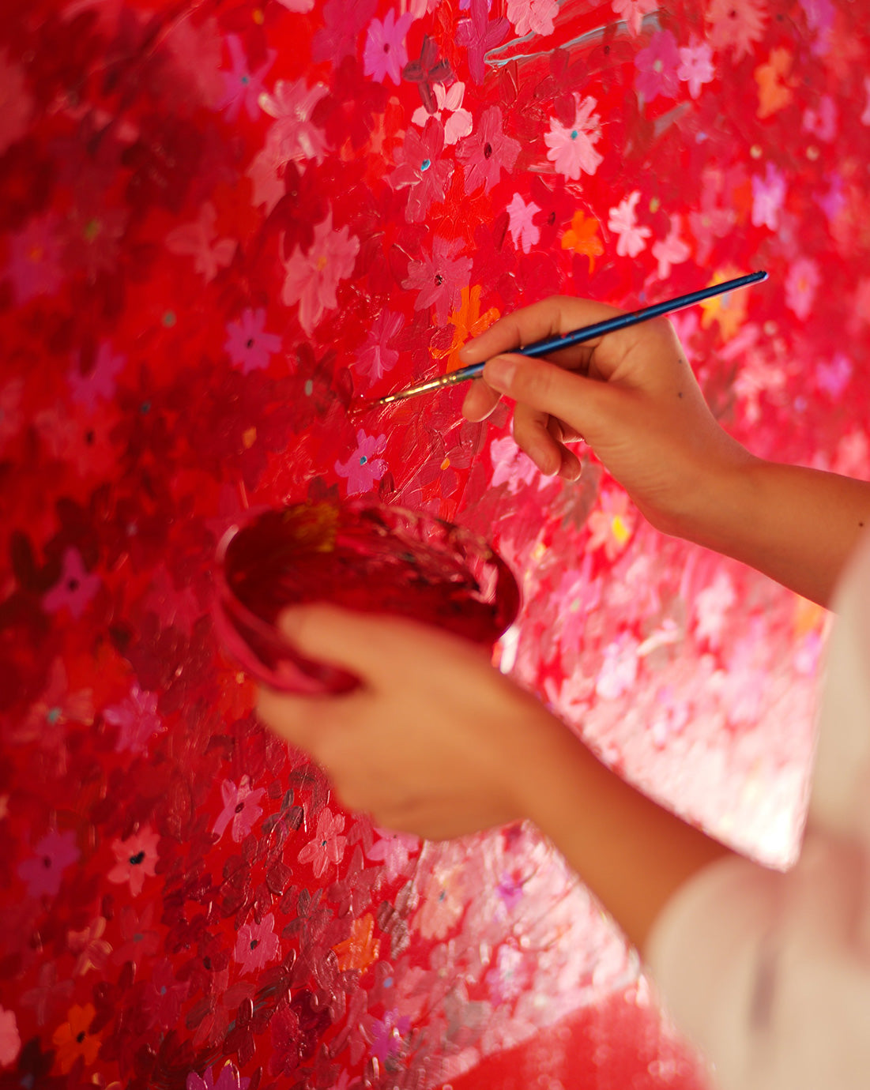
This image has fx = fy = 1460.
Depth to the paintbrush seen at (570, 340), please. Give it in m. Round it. It's about 0.62 m away.
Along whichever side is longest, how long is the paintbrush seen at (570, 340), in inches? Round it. I'd say 7 in.
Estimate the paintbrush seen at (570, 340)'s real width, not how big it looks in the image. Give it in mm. The paintbrush seen at (570, 340): about 6 mm.
